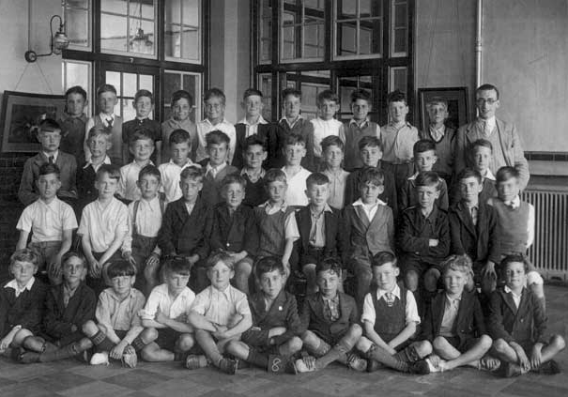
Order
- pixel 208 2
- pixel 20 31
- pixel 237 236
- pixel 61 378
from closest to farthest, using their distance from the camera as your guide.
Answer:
1. pixel 61 378
2. pixel 237 236
3. pixel 20 31
4. pixel 208 2

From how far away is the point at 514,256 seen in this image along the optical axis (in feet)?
13.1

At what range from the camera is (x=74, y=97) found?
5.55 meters

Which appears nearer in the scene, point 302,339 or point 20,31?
point 302,339

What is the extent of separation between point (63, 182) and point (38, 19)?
1.67 m

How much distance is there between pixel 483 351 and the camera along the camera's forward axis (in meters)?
3.87

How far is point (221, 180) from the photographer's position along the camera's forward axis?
4.94 meters

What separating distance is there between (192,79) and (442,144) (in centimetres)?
359

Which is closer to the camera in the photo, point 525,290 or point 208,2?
point 525,290

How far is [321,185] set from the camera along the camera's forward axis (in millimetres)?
4477

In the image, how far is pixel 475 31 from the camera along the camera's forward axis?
253 inches

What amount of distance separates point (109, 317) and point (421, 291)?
1.80m

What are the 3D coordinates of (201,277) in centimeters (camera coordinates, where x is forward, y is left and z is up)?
(444, 50, -47)

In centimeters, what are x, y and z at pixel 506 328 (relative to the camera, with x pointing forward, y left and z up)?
(397, -119, -69)

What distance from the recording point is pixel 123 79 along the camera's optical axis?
726cm

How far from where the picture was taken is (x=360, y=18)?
7.27 m

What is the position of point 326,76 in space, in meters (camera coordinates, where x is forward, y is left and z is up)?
(7.53, -0.43, 1.24)

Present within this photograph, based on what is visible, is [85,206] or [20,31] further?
[20,31]

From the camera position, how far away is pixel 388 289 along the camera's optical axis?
4.05 m

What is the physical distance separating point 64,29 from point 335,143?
3095 millimetres

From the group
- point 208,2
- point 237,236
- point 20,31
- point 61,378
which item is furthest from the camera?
point 208,2

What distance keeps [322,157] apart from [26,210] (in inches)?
77.1

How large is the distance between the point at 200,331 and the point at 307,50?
4422 mm
